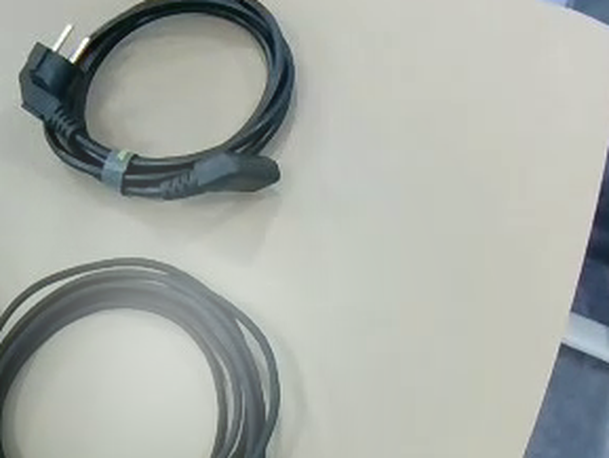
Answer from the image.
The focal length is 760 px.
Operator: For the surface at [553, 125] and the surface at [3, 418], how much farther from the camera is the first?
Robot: approx. 7.3 centimeters
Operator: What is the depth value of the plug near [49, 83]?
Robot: approx. 41.2 centimeters
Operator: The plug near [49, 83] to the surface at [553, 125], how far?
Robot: approx. 28.7 centimeters
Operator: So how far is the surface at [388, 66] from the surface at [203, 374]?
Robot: approx. 21.4 centimeters
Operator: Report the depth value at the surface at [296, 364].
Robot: approx. 36.3 centimeters
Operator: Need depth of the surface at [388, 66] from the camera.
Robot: approx. 45.0 centimeters
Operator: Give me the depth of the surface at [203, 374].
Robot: approx. 36.3 centimeters
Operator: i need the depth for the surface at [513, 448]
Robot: approx. 34.0 centimeters
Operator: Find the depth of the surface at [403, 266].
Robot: approx. 38.6 centimeters
